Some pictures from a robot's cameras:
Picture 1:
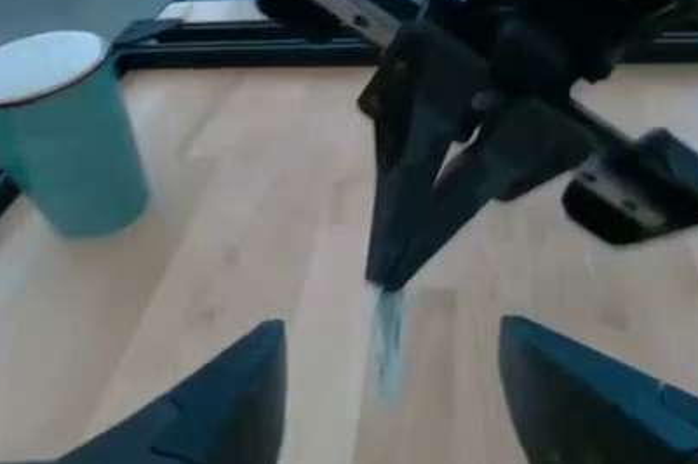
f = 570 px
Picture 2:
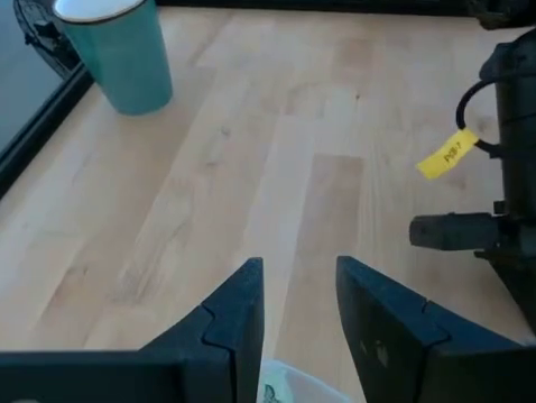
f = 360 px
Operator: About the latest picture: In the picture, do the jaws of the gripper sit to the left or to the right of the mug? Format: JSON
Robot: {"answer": "right"}
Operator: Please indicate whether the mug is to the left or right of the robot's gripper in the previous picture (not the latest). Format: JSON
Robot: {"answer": "left"}
